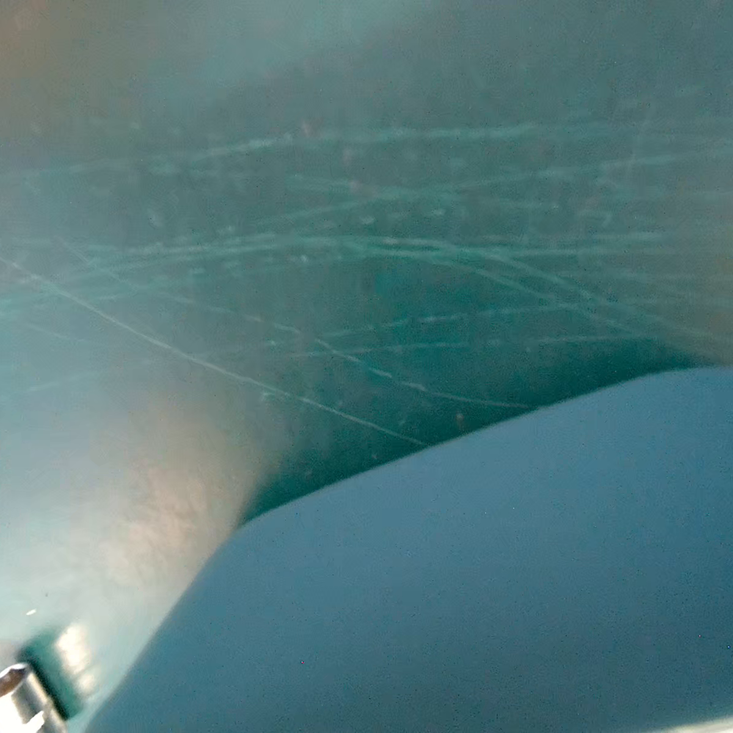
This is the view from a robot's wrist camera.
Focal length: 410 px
the outer socket @ x=18, y=708 vert. offset from the gripper's centerline, wrist cam	Down: 4.1cm
end effector lateral offset to the outer socket @ x=18, y=708	Left: 9.5cm
